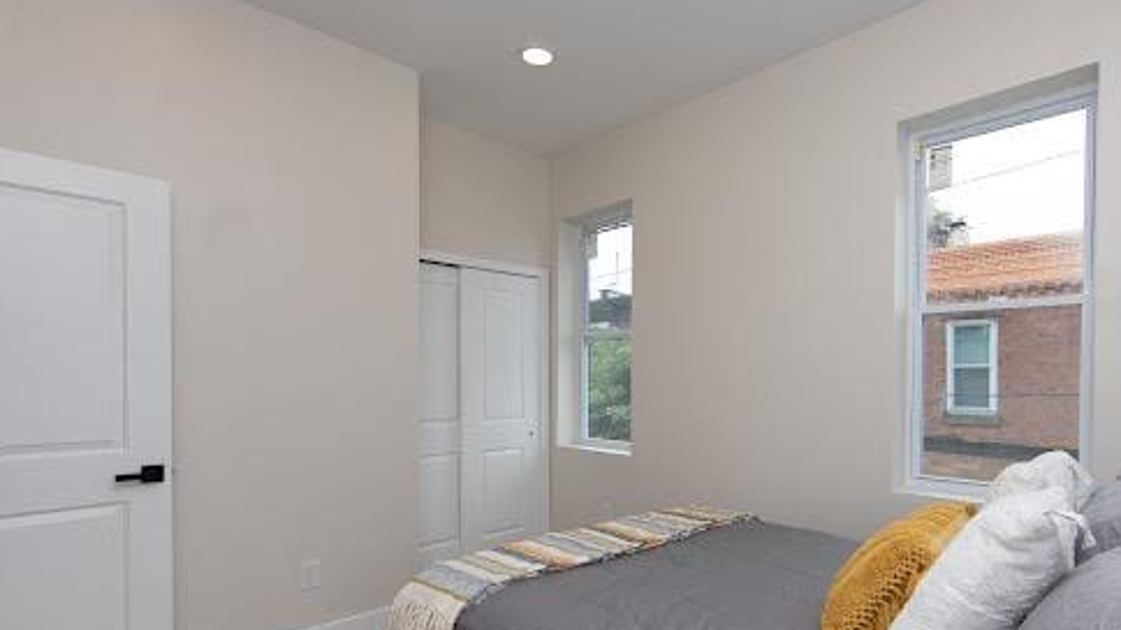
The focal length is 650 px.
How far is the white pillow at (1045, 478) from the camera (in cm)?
171.7
